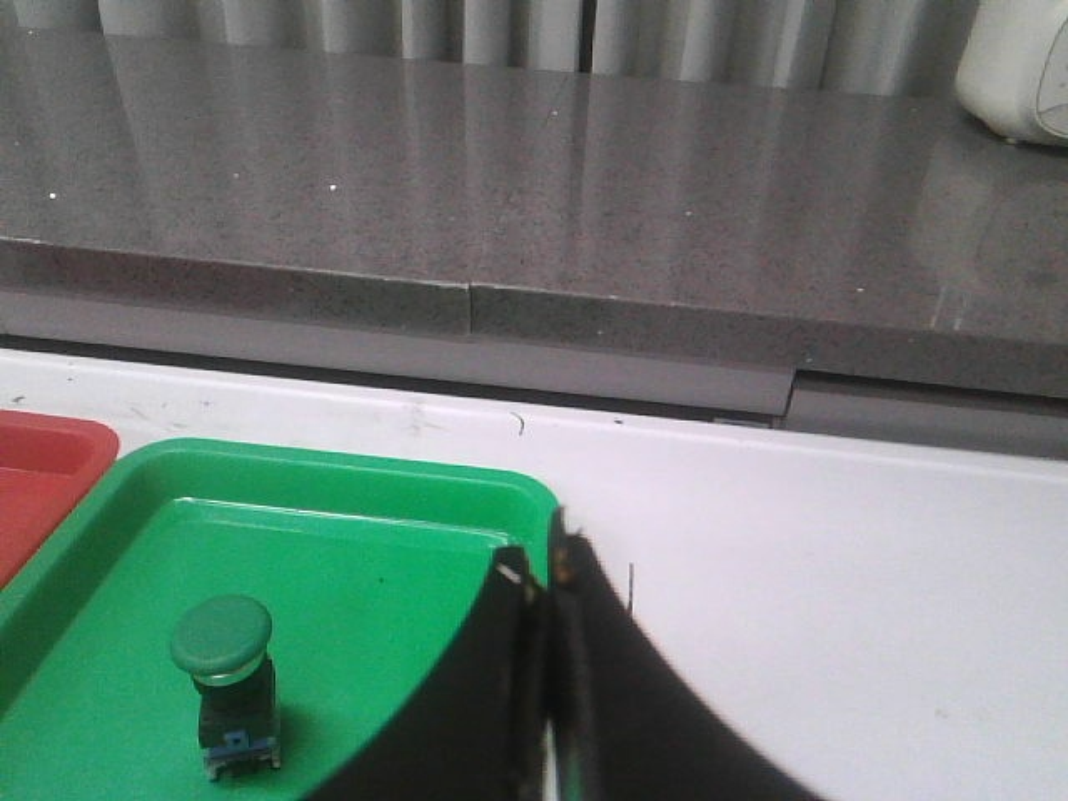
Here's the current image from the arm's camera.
1. If I flick the red tray at pixel [54, 458] sideways toward whichever left-or-right border of the image is closest, does it go left or right?
Left
2. Which image half, left or right, should the arm drop a lid in so it shares a side with the part of the red tray at pixel [54, 458]?
Left
